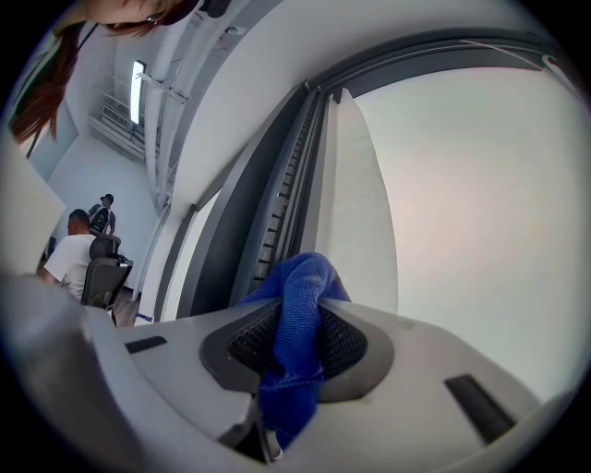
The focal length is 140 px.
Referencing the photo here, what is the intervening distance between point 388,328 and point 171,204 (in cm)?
228.4

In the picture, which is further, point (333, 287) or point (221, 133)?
point (221, 133)

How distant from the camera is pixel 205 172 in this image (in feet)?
2.772

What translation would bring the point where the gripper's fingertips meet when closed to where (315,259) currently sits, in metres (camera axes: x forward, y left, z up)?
(0.003, -0.020, 0.032)

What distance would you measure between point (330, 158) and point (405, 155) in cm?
10.9

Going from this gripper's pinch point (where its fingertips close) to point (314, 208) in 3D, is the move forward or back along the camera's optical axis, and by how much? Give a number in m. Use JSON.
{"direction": "forward", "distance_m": 0.046}

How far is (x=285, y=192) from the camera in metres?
0.137

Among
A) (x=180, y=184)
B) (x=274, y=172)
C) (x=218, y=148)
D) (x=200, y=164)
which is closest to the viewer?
(x=274, y=172)

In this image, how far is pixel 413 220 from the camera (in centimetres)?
11.5

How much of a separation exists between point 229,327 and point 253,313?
0.021 m

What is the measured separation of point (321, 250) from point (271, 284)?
68 mm

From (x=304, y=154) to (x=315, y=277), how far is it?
0.486 ft

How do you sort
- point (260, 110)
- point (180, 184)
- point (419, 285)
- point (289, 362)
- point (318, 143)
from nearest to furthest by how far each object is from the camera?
1. point (289, 362)
2. point (419, 285)
3. point (318, 143)
4. point (260, 110)
5. point (180, 184)

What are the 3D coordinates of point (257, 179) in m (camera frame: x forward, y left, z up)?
(0.149, 0.047, 0.060)

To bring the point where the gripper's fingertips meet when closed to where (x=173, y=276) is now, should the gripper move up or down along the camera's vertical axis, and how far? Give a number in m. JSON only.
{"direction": "down", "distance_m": 0.392}

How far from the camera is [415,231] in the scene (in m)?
0.111

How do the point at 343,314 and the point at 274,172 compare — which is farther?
the point at 274,172

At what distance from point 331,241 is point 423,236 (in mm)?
96

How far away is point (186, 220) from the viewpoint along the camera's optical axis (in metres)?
1.356

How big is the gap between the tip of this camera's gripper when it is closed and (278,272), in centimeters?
2.3

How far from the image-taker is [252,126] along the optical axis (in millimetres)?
519

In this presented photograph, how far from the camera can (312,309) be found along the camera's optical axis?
3.34 inches

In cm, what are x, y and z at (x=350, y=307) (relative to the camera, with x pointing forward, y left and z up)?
(8.1, -3.4, -4.8)

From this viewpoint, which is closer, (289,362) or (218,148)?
(289,362)

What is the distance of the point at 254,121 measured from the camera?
1.631 ft

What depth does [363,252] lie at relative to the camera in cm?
13.7

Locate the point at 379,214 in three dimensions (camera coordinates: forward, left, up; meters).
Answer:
(0.140, -0.089, 0.019)
